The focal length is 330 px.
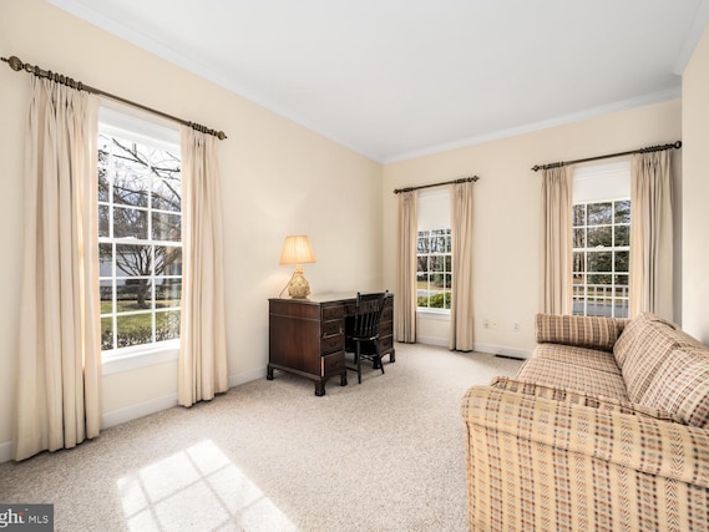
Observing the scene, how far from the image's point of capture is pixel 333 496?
1711 millimetres

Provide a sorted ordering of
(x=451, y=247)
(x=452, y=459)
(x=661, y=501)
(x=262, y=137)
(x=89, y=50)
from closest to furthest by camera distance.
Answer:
(x=661, y=501) → (x=452, y=459) → (x=89, y=50) → (x=262, y=137) → (x=451, y=247)

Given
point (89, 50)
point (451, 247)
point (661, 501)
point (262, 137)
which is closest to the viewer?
point (661, 501)

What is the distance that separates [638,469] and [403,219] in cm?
435

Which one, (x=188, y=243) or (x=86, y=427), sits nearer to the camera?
(x=86, y=427)

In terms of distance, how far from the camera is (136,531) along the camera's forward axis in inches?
59.8

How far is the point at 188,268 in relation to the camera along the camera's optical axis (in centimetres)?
284

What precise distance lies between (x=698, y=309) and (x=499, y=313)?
209 centimetres

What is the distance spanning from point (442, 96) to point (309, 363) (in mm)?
3039

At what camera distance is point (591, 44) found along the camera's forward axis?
2583 mm

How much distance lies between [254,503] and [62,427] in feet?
4.78

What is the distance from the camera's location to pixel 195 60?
2.94 meters

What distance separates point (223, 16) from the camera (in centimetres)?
242

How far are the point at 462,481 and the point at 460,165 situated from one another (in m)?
3.97

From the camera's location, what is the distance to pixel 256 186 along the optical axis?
11.5 ft

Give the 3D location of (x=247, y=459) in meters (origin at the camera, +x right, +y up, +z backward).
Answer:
(-0.66, -1.19, -2.06)

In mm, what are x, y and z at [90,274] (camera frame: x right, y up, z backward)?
(-1803, -61, -2334)

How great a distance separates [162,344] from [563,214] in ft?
14.3

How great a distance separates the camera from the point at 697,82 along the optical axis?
238 cm

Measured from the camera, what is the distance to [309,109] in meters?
3.77

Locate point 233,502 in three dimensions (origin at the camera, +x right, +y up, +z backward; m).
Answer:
(-0.61, -1.20, -1.69)

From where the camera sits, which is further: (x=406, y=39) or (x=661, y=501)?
(x=406, y=39)
